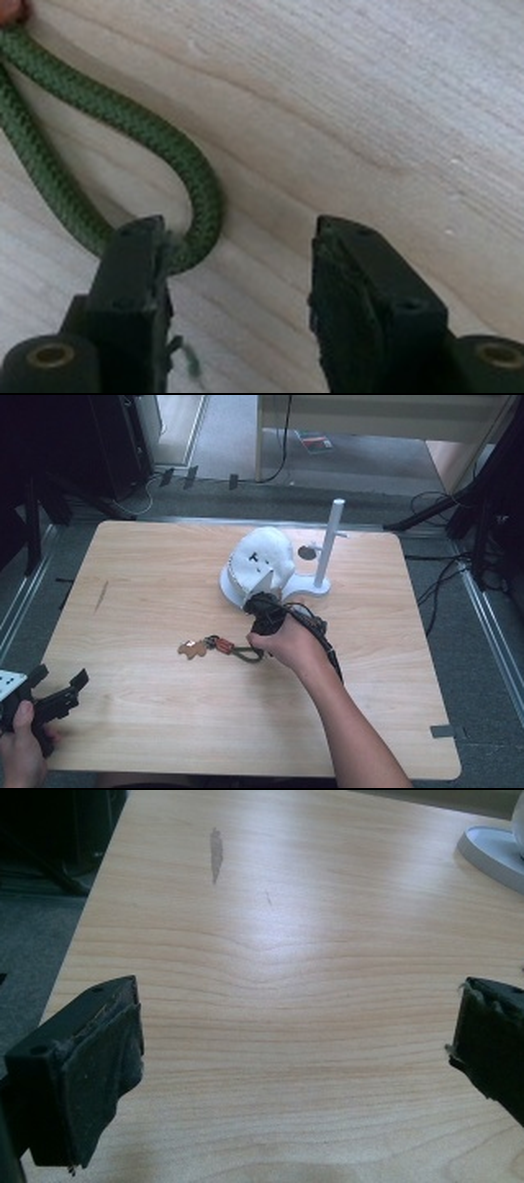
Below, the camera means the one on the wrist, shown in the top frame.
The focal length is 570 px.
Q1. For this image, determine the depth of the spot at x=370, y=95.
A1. 125 millimetres

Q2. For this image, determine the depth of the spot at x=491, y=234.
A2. 132 millimetres

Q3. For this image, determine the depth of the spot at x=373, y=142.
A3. 127 millimetres

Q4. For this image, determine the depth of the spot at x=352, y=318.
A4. 85 millimetres

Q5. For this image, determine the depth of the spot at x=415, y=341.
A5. 75 millimetres

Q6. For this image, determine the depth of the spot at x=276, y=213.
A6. 129 millimetres

